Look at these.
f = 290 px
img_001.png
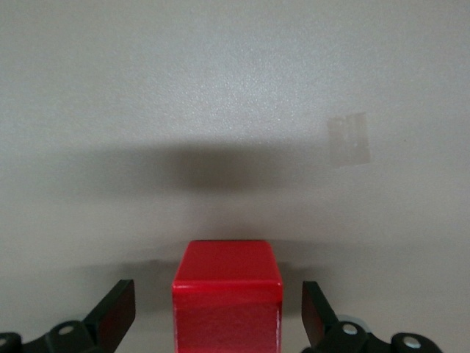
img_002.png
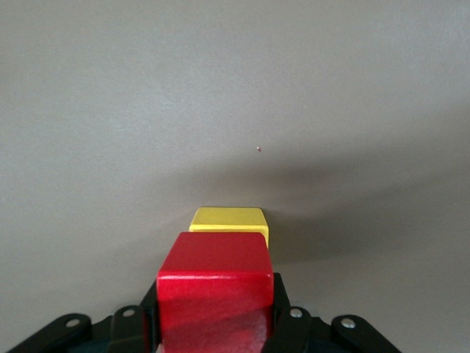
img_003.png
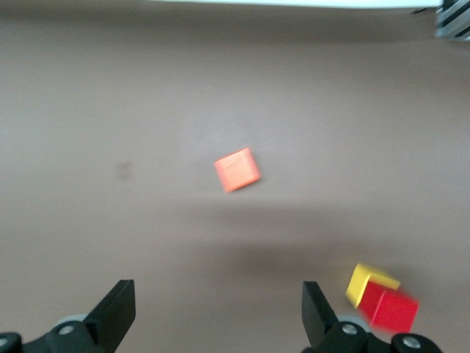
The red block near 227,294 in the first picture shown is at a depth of 4.9 inches.
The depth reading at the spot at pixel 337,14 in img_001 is 5.9 inches.
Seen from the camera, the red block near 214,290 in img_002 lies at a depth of 4.9 inches.
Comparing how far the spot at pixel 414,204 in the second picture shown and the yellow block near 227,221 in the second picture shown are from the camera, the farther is the spot at pixel 414,204 in the second picture shown.
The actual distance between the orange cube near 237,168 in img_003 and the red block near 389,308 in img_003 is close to 10.8 inches.
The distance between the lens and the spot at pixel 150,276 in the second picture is 9.0 inches.
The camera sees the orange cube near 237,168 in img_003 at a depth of 16.5 inches.
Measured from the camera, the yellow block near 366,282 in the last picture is 16.5 inches away.
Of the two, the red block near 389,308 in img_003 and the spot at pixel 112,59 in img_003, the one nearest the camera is the red block near 389,308 in img_003.
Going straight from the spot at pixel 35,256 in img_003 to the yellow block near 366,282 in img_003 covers 21.6 inches.
